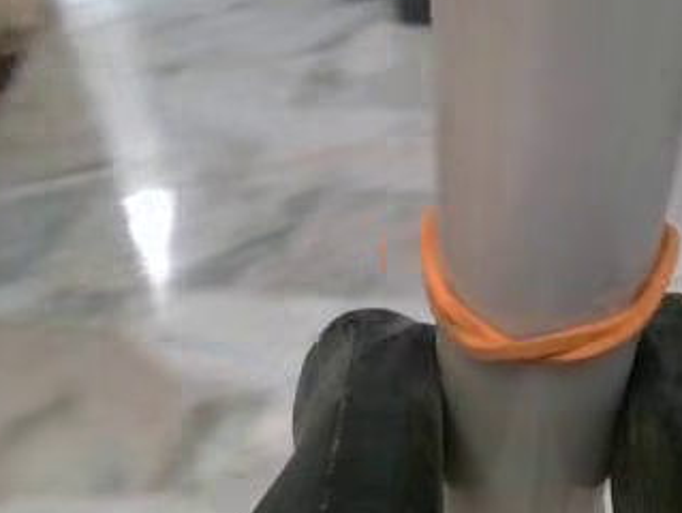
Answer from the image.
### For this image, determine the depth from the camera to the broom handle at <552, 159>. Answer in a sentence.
The camera sees the broom handle at <552, 159> at a depth of 6.3cm.

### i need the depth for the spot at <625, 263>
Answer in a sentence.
From the look of it, the spot at <625, 263> is 6.9cm from the camera.

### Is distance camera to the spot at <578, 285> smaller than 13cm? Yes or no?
yes

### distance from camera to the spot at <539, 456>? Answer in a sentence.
The photo places the spot at <539, 456> at a depth of 8.5cm.

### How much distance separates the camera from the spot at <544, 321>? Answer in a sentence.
The spot at <544, 321> sits 7.1cm from the camera.

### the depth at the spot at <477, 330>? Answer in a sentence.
The range from the camera to the spot at <477, 330> is 7.4cm.

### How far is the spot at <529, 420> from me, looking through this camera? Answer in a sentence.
The camera sees the spot at <529, 420> at a depth of 8.1cm.

